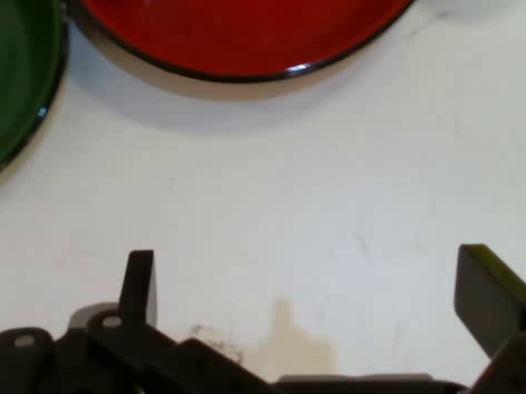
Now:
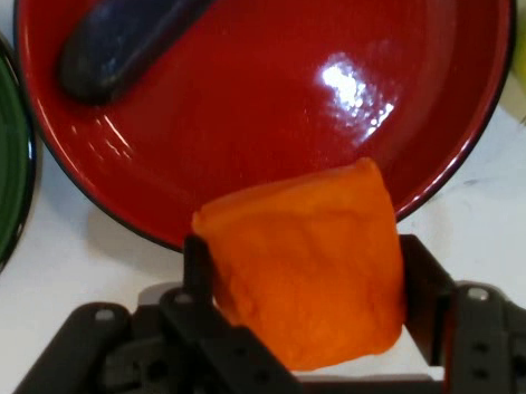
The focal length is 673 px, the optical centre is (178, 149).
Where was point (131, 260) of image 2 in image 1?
[155, 120]
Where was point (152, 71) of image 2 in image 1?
out of view
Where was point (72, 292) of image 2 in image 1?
[102, 157]
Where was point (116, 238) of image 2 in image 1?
[141, 103]
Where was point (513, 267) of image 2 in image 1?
[491, 79]
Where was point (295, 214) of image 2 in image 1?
out of view
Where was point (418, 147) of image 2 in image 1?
out of view
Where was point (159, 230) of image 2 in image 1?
[184, 62]
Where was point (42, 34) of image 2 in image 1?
out of view
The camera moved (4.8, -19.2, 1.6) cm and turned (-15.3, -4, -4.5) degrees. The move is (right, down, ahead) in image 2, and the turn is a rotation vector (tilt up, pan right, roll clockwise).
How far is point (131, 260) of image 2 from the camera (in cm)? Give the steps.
In image 1: (155, 120)
Lens distortion: small
Without the rotation = (155, 120) rotated by (15.3, 4, 4.5) degrees = (212, -66)
Parallax in y = -66 - 260 = -326 px
Pixels from centre = -66 - 149 = -215 px
Depth = (focal length · move down - pixels from centre · move ahead) / parallax = (673 · (-19.2) - (-215) · 1.6) / (-326) = (-12921.6 - (-344)) / (-326) = -12577.6 / (-326) = 38.6 cm
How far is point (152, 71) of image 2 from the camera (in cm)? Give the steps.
In image 1: out of view, so can't triangulate
Depth ≈ 37.5 cm
